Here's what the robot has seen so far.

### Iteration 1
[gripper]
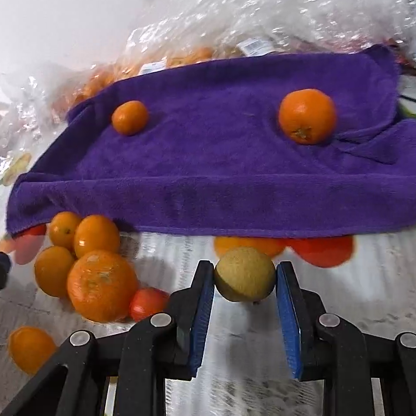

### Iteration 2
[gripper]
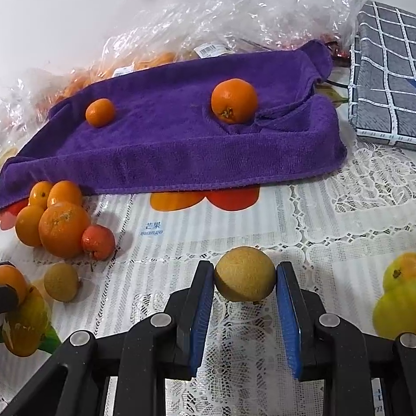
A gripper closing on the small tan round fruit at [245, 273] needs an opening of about 2.6 cm.
